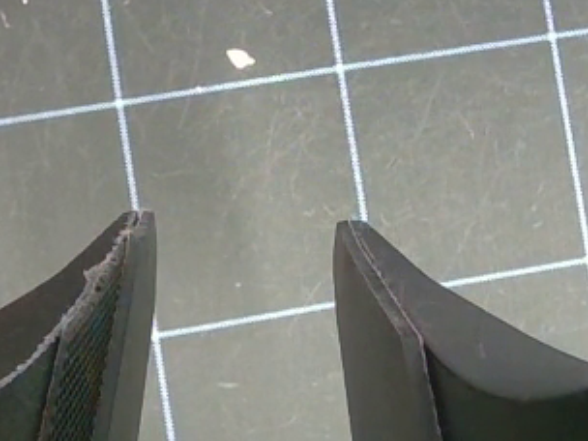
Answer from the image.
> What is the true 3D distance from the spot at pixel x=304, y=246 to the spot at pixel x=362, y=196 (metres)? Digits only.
0.036
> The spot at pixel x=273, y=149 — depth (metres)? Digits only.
0.354
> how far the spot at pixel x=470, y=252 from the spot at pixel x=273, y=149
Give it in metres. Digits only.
0.105
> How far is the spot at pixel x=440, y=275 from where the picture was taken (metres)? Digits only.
0.366
